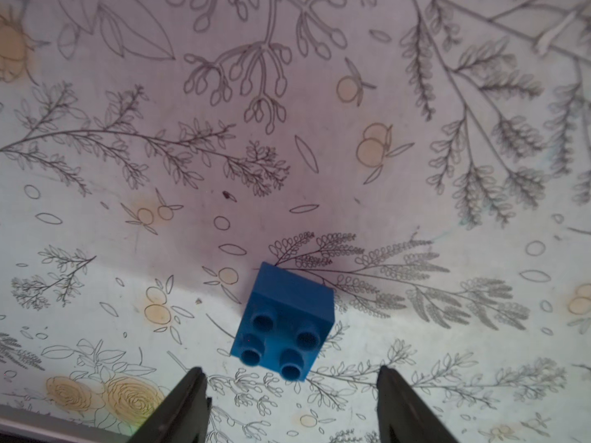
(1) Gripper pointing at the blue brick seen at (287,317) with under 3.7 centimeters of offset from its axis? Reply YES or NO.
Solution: YES
